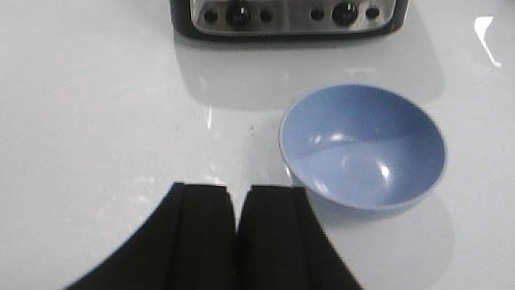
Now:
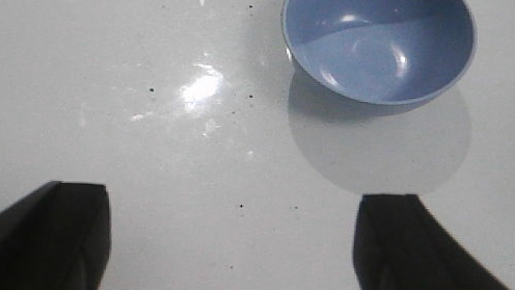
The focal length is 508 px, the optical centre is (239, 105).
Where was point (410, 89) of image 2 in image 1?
[394, 196]
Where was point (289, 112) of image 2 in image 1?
hidden
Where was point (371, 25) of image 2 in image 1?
[356, 143]
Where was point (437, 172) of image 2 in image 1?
[425, 275]
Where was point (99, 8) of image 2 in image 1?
[120, 130]
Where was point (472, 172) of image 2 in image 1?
[458, 275]
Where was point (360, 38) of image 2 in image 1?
[349, 155]
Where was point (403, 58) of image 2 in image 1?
[386, 171]
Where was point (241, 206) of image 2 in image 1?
out of view
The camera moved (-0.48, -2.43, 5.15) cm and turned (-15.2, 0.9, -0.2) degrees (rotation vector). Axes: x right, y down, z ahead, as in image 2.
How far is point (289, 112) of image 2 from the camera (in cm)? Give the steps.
Same point in image 1: hidden, so can't triangulate
Estimated depth ~ 38.6 cm
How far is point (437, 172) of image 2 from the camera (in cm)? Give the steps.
Same point in image 1: (425, 275)
Lens distortion: small
Without the rotation = (425, 275) rotated by (15.2, -0.9, 0.2) degrees = (407, 134)
Shift in y = 134 - 172 = -38 px
Pixels from centre = 134 - 105 = 29 px
Depth = (focal length * move down - pixels from centre * move ahead) / shift = (508 * (-2.43) - 29 * 5.15) / (-38) = (-1234.44 - 149.35) / (-38) = -1383.79 / (-38) = 36.4 cm
